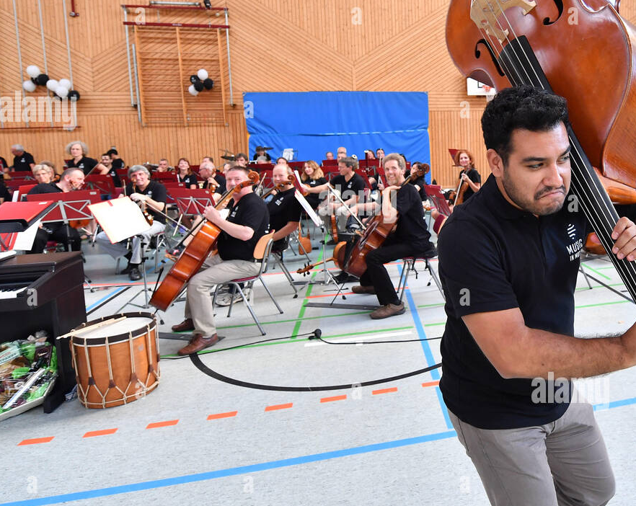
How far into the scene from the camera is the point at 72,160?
10.1 m

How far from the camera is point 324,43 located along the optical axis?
579 inches

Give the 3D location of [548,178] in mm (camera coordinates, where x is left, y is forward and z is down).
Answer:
(-542, 1128, -175)

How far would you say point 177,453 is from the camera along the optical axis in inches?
117

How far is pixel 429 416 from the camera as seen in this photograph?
3.12 metres

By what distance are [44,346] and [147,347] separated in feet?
2.31

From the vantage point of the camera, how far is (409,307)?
17.8 ft

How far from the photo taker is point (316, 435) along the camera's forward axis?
9.94ft

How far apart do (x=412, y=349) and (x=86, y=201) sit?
4.26 m

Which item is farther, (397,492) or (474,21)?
(397,492)

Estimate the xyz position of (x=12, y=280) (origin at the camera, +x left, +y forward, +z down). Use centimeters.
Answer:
(194, 337, 17)

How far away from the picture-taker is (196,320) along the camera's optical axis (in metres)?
4.63

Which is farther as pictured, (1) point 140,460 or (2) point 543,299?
(1) point 140,460

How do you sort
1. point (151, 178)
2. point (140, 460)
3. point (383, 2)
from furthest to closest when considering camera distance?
point (383, 2) → point (151, 178) → point (140, 460)

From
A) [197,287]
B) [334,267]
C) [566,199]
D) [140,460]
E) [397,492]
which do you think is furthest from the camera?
[334,267]

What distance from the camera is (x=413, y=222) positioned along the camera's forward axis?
17.4ft

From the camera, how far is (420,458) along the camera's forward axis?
270cm

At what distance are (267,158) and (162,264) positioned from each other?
5.97 metres

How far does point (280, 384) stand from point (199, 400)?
58 cm

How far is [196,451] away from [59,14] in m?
14.4

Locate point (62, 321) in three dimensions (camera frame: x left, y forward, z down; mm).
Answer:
(1840, 3798, 496)

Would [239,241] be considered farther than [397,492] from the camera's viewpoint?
Yes

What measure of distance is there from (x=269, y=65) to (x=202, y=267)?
1121cm
